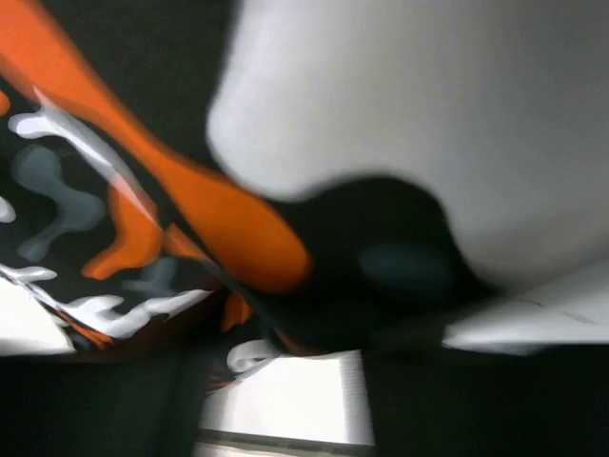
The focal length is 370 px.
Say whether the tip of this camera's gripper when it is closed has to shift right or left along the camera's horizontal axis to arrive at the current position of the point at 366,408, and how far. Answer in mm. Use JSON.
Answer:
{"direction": "right", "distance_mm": 21}

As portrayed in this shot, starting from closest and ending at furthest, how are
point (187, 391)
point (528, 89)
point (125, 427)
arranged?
1. point (125, 427)
2. point (187, 391)
3. point (528, 89)

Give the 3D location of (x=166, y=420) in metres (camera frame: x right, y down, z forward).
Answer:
(-0.027, 0.037, 0.073)

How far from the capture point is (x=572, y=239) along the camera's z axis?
148 millimetres

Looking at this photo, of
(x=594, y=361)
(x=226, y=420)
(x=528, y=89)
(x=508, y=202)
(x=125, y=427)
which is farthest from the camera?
(x=226, y=420)

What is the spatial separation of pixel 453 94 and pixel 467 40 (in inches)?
0.71

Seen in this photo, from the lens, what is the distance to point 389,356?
6.8cm

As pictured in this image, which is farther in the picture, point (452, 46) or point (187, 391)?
point (452, 46)

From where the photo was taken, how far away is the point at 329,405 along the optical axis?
0.30m

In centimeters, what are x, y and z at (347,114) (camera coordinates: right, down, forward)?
(1.7, -4.9, 15.1)

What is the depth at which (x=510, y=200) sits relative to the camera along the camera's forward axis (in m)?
0.15

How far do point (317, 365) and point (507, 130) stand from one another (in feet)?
0.67

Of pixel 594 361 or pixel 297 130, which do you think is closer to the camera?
pixel 594 361

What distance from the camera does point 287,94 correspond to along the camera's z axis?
0.15 metres

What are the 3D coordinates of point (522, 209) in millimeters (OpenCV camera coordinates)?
(88, -10, 149)

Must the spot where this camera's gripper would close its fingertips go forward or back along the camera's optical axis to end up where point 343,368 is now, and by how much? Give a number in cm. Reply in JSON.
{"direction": "forward", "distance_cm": 11.4}

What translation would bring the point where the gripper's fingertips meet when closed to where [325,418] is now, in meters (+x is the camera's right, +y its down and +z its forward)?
(0.024, 0.141, 0.168)

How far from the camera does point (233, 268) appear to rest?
0.445 feet

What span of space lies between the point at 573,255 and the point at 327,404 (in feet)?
0.72

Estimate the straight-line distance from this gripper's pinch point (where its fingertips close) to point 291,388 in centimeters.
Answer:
19.5

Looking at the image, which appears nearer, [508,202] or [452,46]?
[452,46]

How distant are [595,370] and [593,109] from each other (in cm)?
12.4

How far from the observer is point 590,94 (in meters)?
0.12

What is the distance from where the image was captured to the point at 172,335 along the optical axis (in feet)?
0.27

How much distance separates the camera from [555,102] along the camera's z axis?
123 millimetres

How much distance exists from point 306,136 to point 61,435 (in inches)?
5.39

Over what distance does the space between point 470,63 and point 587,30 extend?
32 mm
